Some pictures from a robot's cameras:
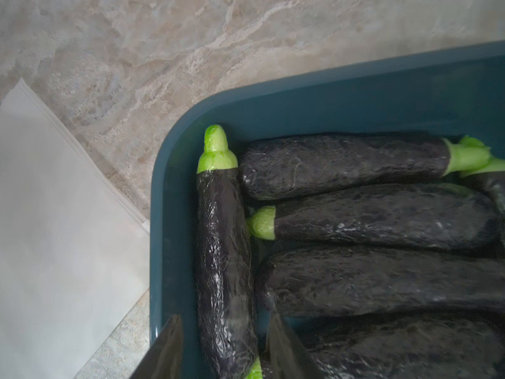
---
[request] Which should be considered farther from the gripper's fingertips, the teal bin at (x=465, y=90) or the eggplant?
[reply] the teal bin
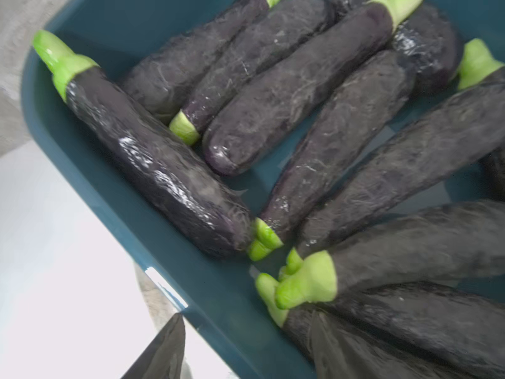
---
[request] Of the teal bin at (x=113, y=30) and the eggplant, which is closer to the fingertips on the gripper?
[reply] the eggplant
